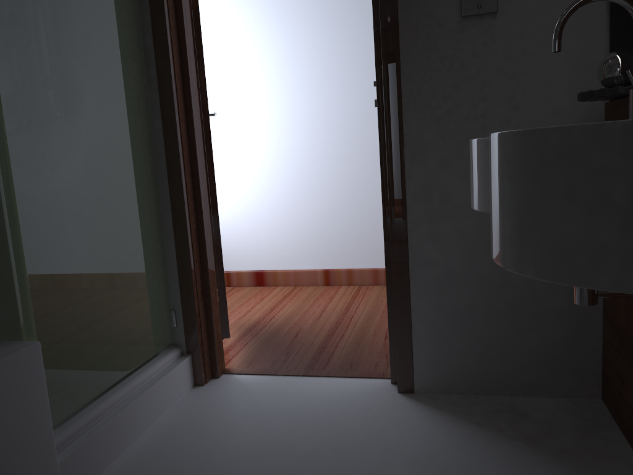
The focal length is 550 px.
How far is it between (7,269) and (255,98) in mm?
2415

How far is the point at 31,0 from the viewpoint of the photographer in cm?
143

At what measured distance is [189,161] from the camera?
206 cm

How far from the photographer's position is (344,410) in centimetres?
184

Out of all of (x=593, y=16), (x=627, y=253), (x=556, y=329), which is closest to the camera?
(x=627, y=253)

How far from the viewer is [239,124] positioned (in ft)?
11.7

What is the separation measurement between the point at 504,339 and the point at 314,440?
0.71 m

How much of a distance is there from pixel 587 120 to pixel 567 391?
0.88 metres

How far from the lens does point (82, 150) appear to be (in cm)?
161

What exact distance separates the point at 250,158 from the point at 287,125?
33cm

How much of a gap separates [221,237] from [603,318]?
2541 millimetres

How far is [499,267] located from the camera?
1803 mm

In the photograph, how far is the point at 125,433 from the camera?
168 cm

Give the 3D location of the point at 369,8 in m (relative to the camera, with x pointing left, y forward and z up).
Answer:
(-0.32, 3.28, 1.37)

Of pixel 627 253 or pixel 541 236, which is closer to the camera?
pixel 627 253

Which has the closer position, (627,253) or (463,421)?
(627,253)

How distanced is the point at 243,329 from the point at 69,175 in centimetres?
143

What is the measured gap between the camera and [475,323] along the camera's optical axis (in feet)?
6.07

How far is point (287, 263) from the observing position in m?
3.65

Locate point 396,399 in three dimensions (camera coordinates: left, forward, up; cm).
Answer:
(-28, 190, -56)

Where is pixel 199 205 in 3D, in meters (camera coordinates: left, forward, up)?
(0.45, 2.09, 0.12)

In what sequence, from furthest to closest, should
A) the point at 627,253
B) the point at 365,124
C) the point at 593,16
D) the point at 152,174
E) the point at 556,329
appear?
the point at 365,124
the point at 152,174
the point at 556,329
the point at 593,16
the point at 627,253

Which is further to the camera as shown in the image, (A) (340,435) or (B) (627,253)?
(A) (340,435)
